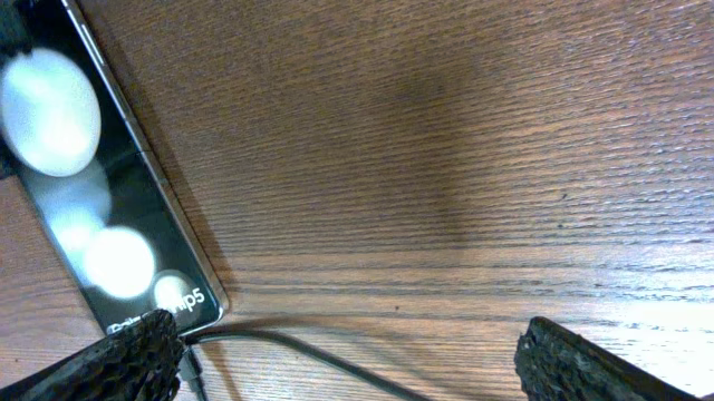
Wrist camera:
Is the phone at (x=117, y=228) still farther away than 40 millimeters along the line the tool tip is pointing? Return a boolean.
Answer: true
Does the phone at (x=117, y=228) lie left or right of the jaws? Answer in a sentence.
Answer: To center on the phone at (x=117, y=228), the arm must translate left.
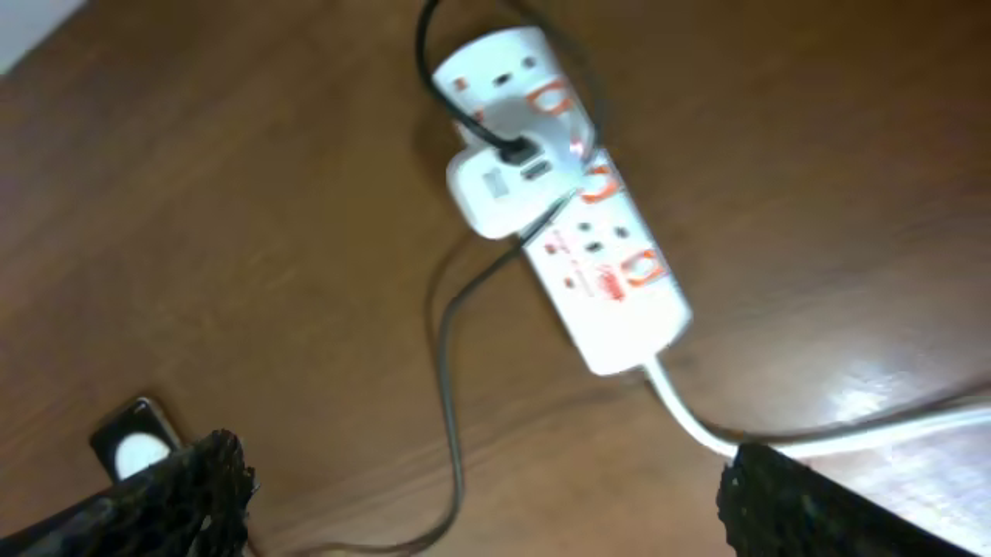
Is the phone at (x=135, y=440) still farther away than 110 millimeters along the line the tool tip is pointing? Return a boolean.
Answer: true
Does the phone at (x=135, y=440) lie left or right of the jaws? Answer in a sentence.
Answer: To center on the phone at (x=135, y=440), the arm must translate left.
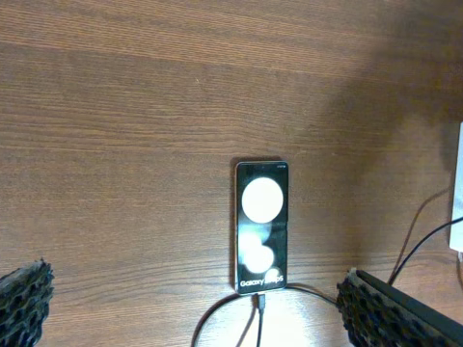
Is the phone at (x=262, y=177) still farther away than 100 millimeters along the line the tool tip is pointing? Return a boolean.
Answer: true
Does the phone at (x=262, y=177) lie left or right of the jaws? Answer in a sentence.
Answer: To center on the phone at (x=262, y=177), the arm must translate right.
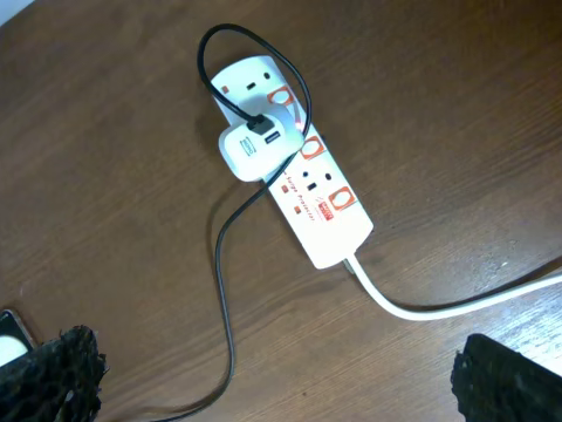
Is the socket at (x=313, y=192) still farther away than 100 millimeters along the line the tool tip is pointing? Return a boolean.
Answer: true
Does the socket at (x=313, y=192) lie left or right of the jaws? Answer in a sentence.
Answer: To center on the socket at (x=313, y=192), the arm must translate right.
